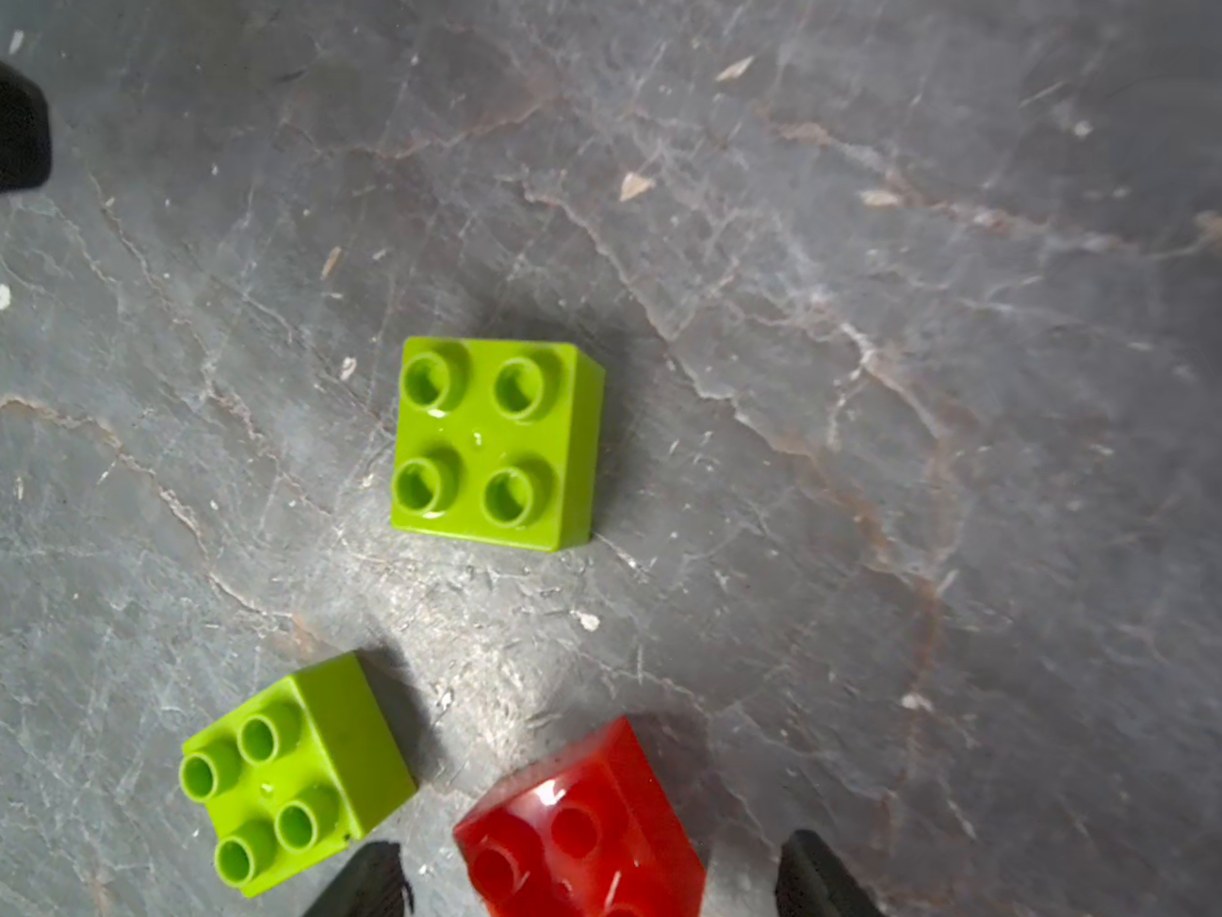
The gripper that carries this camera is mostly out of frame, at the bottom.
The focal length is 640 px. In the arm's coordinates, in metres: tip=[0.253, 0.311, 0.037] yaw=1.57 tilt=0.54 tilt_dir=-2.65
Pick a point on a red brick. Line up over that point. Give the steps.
Red brick: pixel (578, 871)
Going straight down, the gripper lands at: (595, 880)
Gap right in the image: about -0.003 m
Gap up in the image: about 0.000 m
Image right, in the arm's axes = (cos(yaw), sin(yaw)) = (cos(1.57), sin(1.57)) = (0.001, 1.000)
Image up, in the arm's axes = (-sin(yaw), cos(yaw)) = (-1.000, 0.001)
Move = gap right * image right + gap up * image up = -0.003 * (0.001, 1.000) + 0.000 * (-1.000, 0.001) = (0.000, -0.003) m
Goal = tip + move = (0.253, 0.311) + (0.000, -0.003) = (0.253, 0.308) m
Length of the move = sqrt(0.000^2 + (-0.003)^2) = 0.003 m
Lined up already (within 0.02 m)? 0.003 < 0.02, so yes
